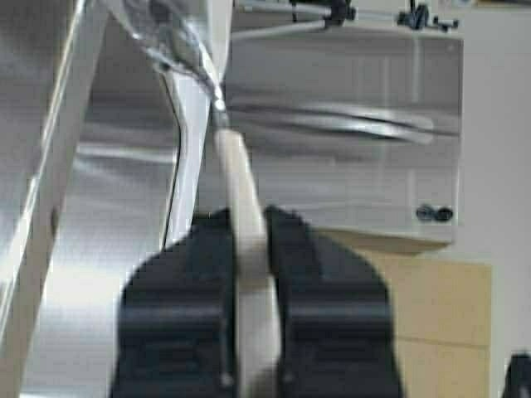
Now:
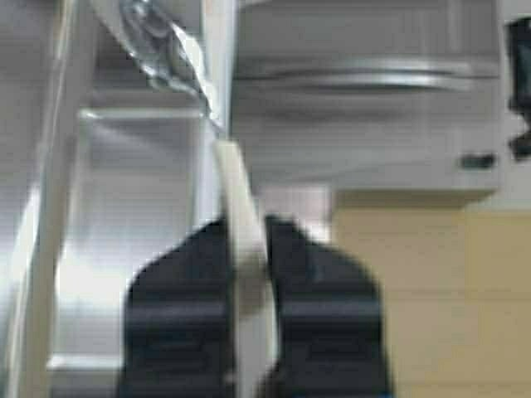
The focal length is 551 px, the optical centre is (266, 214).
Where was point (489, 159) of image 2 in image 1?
[446, 212]
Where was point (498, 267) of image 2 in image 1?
[446, 318]
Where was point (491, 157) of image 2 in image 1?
[448, 211]
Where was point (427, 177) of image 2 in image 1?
[388, 224]
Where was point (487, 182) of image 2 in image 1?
[441, 235]
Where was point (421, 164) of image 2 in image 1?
[382, 211]
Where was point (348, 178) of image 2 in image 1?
[311, 217]
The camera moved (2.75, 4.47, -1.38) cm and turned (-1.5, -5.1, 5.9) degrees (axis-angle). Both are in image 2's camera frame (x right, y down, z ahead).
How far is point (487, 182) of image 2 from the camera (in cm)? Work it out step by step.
Same point in image 1: (441, 235)
Lens distortion: small
Without the rotation = (441, 235) rotated by (1.5, 5.1, -5.9) degrees = (497, 200)
Disparity in y = 200 - 182 = 18 px
Pixels from centre = 200 - 214 = -14 px
Depth = (focal length · move down - pixels from centre · move ahead) / disparity = (551 · 4.47 - (-14) · (-1.38)) / 18 = (2462.97 - 19.32) / 18 = 2443.65 / 18 = 135.8 cm
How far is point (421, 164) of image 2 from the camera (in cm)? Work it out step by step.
Same point in image 1: (382, 211)
Lens distortion: small
Without the rotation = (382, 211) rotated by (1.5, 5.1, -5.9) degrees = (433, 182)
Disparity in y = 182 - 164 = 18 px
Pixels from centre = 182 - 214 = -32 px
Depth = (focal length · move down - pixels from centre · move ahead) / disparity = (551 · 4.47 - (-32) · (-1.38)) / 18 = (2462.97 - 44.16) / 18 = 2418.81 / 18 = 134.4 cm
